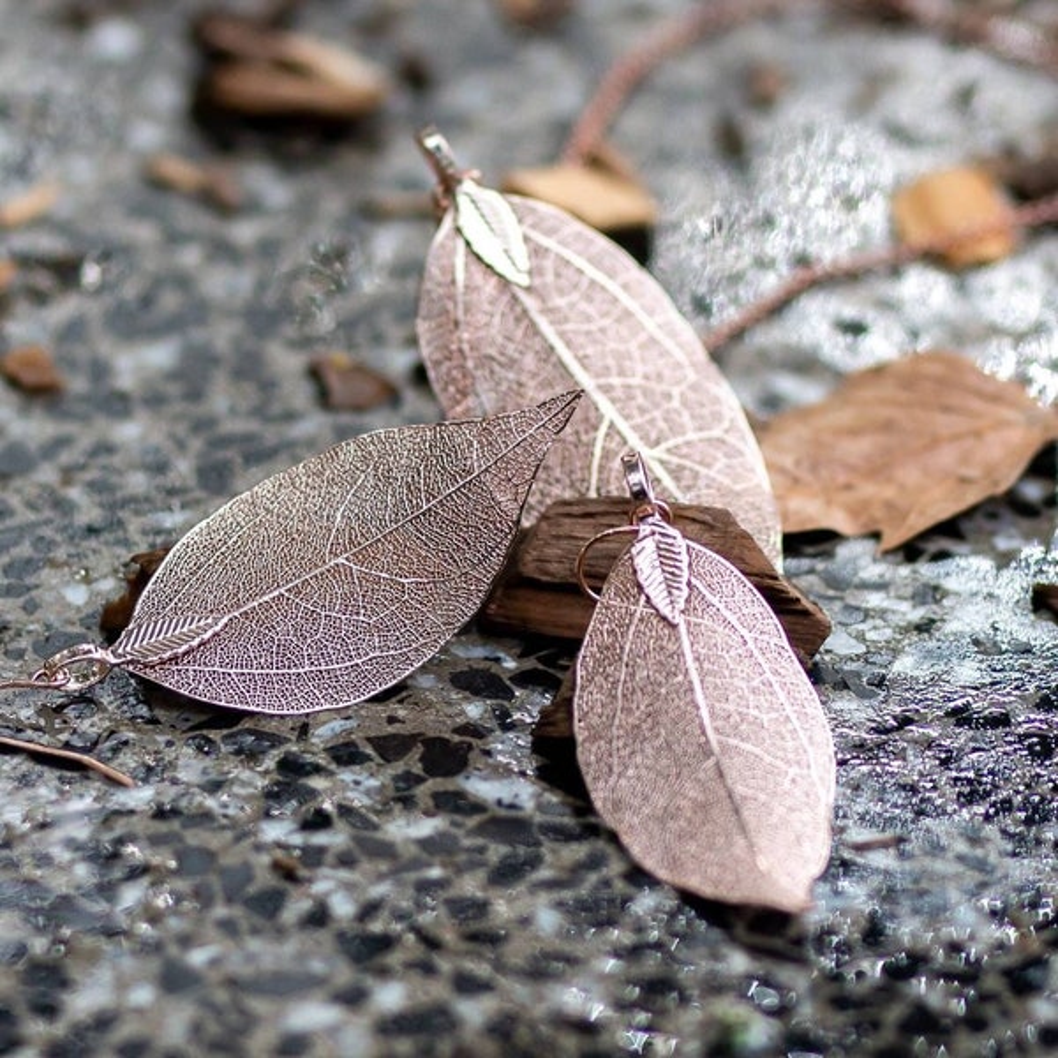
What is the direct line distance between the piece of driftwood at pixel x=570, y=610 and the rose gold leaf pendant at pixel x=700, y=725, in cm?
3.2 centimeters

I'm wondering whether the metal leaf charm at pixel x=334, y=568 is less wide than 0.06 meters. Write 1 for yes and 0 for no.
1

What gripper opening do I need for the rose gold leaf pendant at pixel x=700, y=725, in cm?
2.8 centimeters

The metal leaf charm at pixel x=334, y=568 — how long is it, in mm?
73 millimeters

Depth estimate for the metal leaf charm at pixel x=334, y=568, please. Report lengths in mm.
286 millimeters

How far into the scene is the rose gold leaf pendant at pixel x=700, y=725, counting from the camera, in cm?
26.7 centimeters

